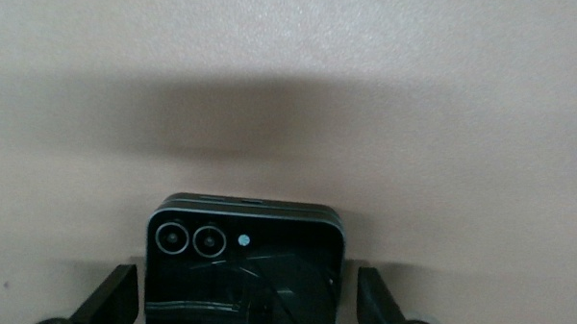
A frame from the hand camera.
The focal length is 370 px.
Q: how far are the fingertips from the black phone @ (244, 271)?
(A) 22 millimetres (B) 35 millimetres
B
